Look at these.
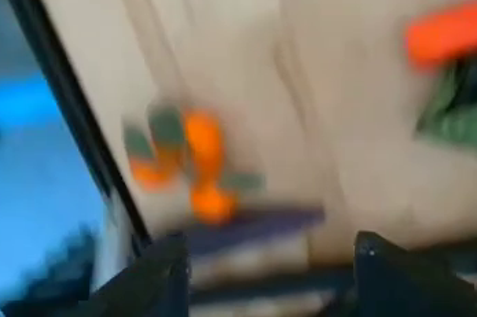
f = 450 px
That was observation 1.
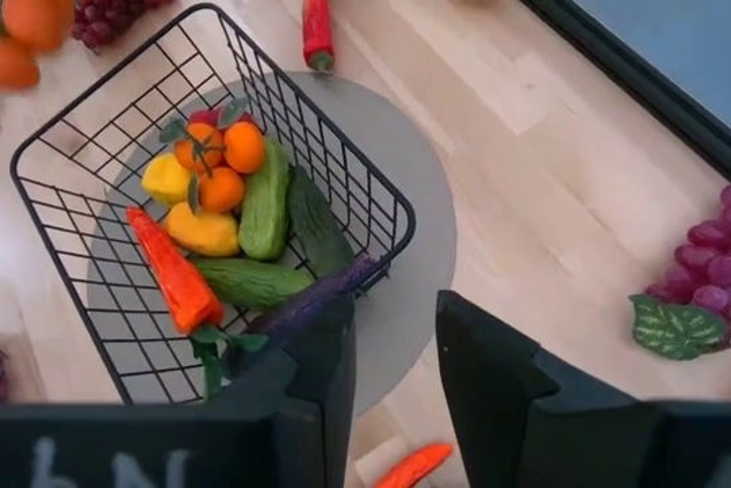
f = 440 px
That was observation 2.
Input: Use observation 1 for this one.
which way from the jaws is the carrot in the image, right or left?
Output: Right
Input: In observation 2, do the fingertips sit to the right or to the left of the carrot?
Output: Right
